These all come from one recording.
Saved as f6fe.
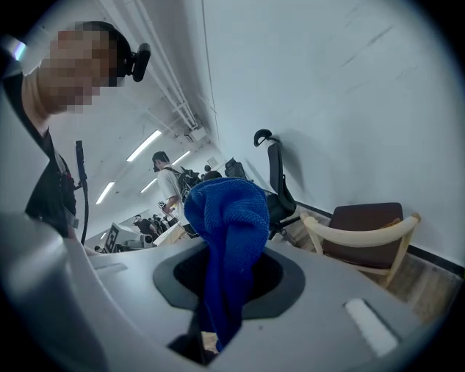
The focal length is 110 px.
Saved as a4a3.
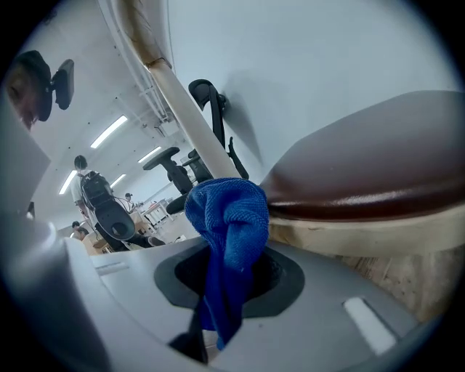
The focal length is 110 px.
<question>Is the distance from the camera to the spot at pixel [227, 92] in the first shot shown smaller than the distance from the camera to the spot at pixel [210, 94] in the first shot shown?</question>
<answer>yes</answer>
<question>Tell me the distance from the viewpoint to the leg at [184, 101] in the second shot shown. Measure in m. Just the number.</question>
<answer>0.110</answer>
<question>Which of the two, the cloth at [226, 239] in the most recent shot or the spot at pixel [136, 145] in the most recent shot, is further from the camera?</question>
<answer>spot at pixel [136, 145] in the most recent shot</answer>
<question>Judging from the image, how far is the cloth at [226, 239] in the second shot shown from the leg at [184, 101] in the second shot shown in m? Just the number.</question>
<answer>0.156</answer>
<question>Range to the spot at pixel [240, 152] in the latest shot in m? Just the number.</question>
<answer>1.135</answer>
